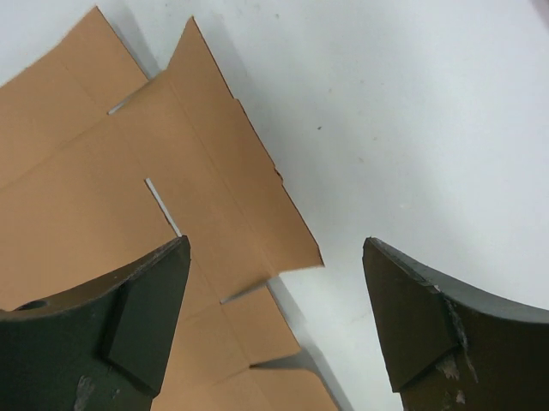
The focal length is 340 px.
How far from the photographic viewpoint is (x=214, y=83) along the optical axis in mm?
253

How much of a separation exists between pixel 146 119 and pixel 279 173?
119 mm

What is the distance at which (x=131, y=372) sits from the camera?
0.093m

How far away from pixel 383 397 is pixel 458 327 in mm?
247

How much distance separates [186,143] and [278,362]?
19.9 cm

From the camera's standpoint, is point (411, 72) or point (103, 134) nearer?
point (411, 72)

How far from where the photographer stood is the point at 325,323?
27.4 centimetres

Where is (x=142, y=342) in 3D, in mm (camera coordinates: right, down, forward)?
(-41, 40, 100)

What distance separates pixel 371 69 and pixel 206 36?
0.423ft

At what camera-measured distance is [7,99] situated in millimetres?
288

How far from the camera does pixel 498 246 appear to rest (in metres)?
0.249

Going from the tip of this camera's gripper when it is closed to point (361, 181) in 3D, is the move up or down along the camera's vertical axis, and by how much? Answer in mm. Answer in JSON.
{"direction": "up", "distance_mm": 37}

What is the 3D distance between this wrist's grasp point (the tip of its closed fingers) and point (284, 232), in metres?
0.117

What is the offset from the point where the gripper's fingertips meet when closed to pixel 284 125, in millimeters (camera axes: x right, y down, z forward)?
(6, -81, 110)

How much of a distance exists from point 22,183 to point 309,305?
0.274 meters

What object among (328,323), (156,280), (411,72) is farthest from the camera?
(328,323)

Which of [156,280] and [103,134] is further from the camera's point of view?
[103,134]

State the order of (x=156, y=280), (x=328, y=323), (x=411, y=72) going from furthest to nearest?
(x=328, y=323), (x=411, y=72), (x=156, y=280)

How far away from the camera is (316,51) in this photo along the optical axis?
249mm

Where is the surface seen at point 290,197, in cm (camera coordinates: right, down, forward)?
(0.9, -0.8, 26.5)

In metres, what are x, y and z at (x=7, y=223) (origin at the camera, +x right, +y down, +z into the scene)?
(-0.248, 0.015, 0.303)

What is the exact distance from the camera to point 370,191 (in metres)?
0.256

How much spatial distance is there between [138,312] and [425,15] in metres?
0.262

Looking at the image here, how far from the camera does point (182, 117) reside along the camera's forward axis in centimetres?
26.9

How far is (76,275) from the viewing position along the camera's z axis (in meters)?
0.299

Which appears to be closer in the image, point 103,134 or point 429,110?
point 429,110

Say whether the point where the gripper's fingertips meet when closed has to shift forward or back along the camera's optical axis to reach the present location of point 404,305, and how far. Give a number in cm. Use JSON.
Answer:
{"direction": "back", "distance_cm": 4.8}
